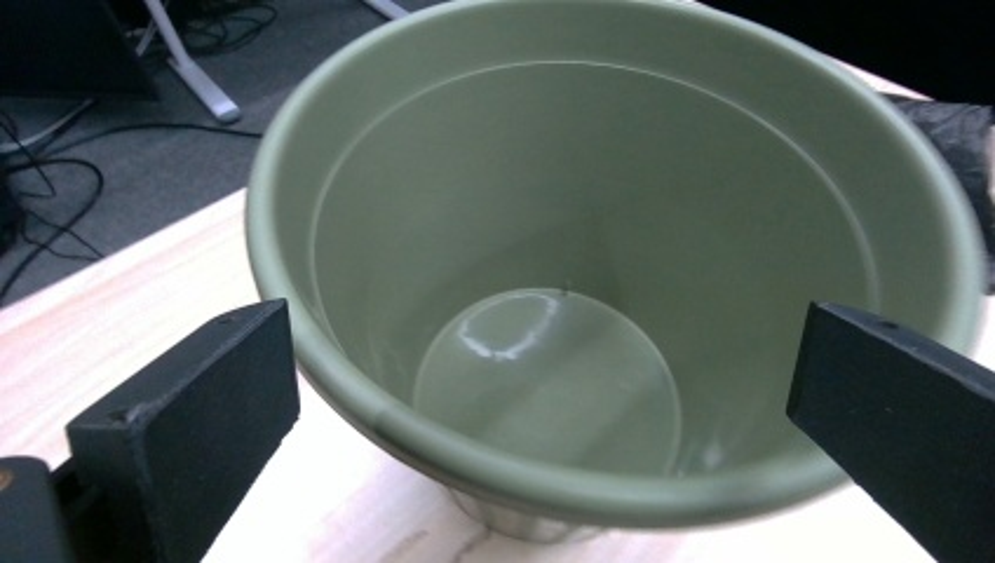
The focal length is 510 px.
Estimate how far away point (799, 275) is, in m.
0.194
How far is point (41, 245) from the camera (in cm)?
125.5
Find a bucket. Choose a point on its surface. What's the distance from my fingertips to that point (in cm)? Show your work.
Where the fingertips would meet: at (540, 315), depth: about 11.4 cm
Bucket: at (496, 134), depth: about 22.9 cm
Forward = object depth - fingertip depth = 22.9 - 11.4 = 11.5 cm
Right of the fingertips: about -1.0 cm
Down from the fingertips: about -7.4 cm
Total distance = sqrt(forward^2 + right^2 + down^2) = sqrt(11.5^2 + (-1.0)^2 + (-7.4)^2) = 13.7 cm
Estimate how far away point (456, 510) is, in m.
0.282
